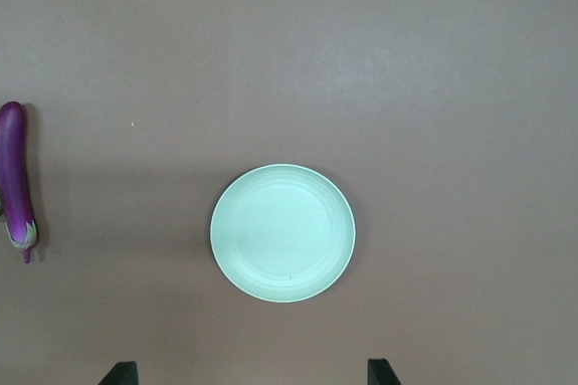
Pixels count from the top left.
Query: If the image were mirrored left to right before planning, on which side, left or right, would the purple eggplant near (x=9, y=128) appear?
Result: right
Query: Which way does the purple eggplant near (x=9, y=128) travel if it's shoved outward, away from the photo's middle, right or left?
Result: left
